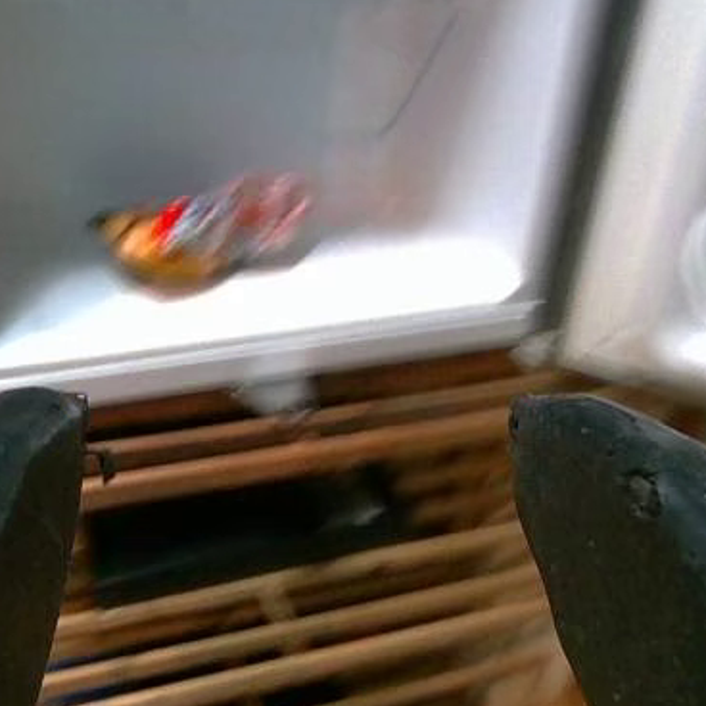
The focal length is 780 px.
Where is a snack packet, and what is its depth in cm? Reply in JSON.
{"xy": [200, 227], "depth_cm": 47.5}
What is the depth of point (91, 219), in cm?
53.9
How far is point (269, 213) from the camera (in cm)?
50.2
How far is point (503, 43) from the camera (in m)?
0.473
